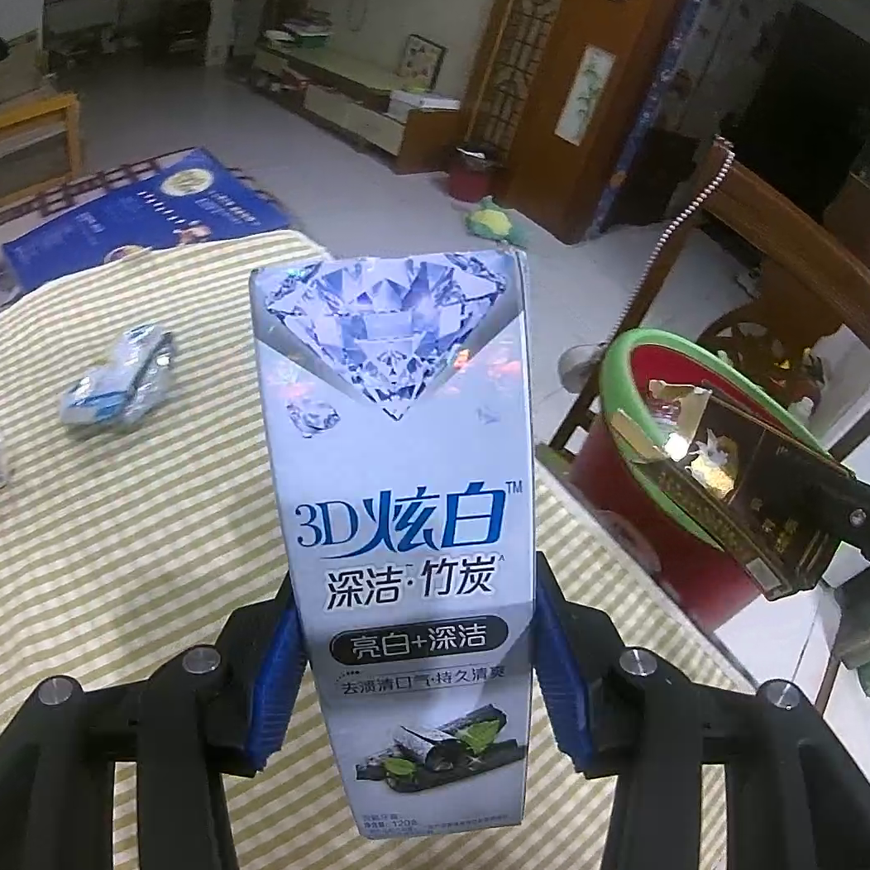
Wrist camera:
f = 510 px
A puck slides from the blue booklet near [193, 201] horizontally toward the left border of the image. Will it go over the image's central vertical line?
no
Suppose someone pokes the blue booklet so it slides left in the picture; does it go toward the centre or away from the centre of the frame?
away from the centre
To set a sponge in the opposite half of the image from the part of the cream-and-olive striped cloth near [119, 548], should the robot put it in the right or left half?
right
